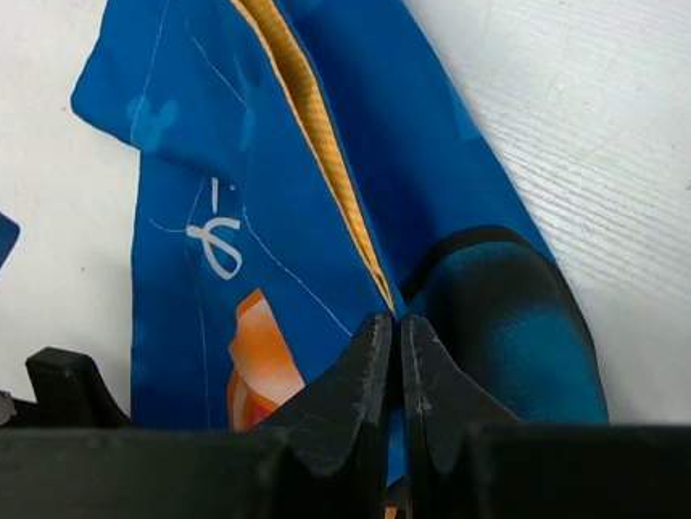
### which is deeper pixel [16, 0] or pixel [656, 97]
pixel [16, 0]

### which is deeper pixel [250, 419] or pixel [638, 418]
pixel [250, 419]

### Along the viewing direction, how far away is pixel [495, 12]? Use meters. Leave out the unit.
0.28

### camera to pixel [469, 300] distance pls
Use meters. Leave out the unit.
0.24

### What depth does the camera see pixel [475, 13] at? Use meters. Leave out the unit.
0.28

